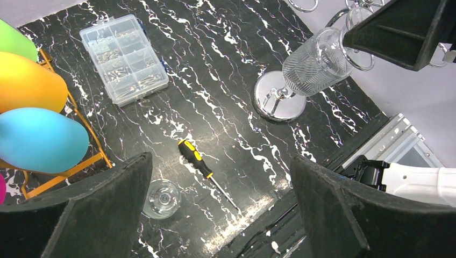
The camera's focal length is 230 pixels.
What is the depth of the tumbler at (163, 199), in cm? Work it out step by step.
Actual size: about 6.7 cm
Edges: (158, 219), (169, 180)
Size in pixels = sqrt((169 - 158)^2 + (219 - 180)^2) = 41 px
Distance from the camera = focal length * actual size / size in pixels = 230 * 6.7 / 41 = 37.6 cm
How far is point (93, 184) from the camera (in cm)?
9.1
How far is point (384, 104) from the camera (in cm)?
66.9
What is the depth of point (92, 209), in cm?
8.3
